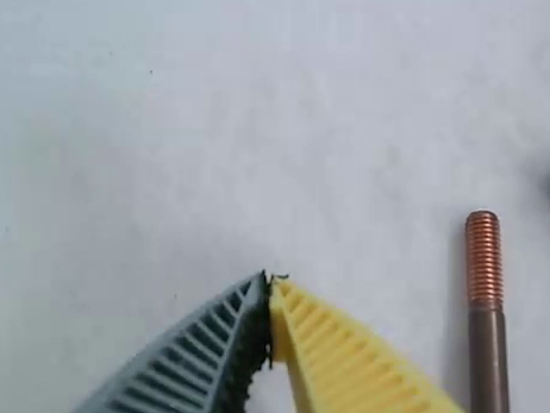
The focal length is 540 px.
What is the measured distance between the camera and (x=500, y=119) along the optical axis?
0.189 metres

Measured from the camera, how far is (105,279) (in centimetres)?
20.3

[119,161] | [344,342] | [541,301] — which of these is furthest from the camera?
[119,161]

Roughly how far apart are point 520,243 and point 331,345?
0.322 feet

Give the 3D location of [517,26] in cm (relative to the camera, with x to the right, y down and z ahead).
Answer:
(9.2, -6.9, 20.0)

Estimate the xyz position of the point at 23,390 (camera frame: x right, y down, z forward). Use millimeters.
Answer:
(-88, 64, 195)

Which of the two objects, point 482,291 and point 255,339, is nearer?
point 255,339

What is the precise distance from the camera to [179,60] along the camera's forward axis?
0.232 m

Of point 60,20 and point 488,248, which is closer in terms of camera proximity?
point 488,248

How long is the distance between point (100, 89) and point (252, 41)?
0.070 meters

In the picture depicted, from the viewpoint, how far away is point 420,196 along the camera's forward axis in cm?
18.7

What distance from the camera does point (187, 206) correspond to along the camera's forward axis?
20.5 cm

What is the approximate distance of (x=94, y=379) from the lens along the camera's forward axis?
7.50 inches

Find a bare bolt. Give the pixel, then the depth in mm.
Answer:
(487, 315), 163 mm

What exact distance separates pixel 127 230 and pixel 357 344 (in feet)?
0.419

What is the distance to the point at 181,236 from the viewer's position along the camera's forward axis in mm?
201

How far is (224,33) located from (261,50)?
0.067ft

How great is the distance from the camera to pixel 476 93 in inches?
7.66
